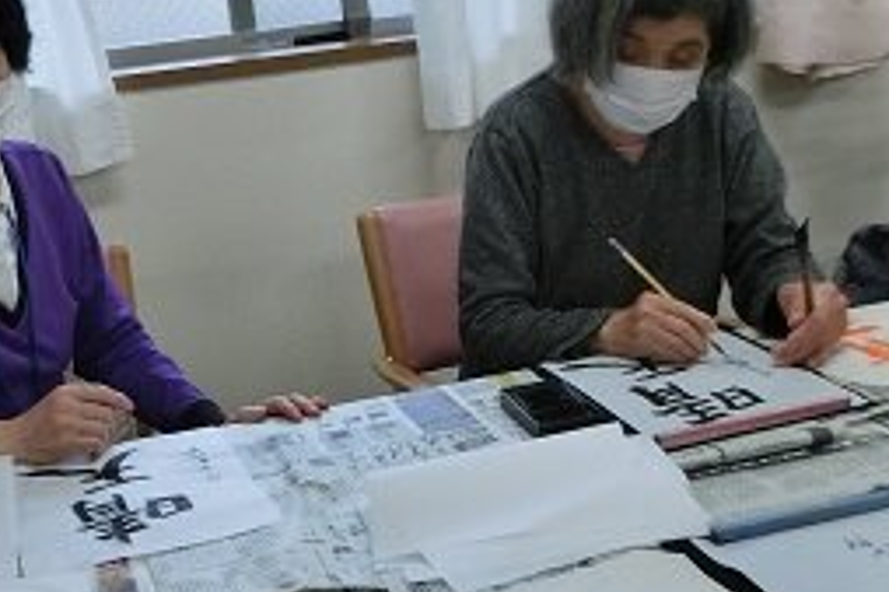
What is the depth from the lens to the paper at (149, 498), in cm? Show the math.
Edges: (20, 539), (272, 497)
True size across the view ≈ 26.4 cm
Apparent size = sqrt((272 - 20)^2 + (539 - 497)^2) = 255 px
Focal length ≈ 1460 px
Distance = focal length * true size / apparent size = 1460 * 26.4 / 255 = 151.2 cm
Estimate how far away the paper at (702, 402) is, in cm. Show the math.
Edges: (546, 368), (858, 398)
True size across the view ≈ 36.8 cm
Apparent size = sqrt((858 - 546)^2 + (398 - 368)^2) = 313 px
Distance = focal length * true size / apparent size = 1460 * 36.8 / 313 = 171.7 cm
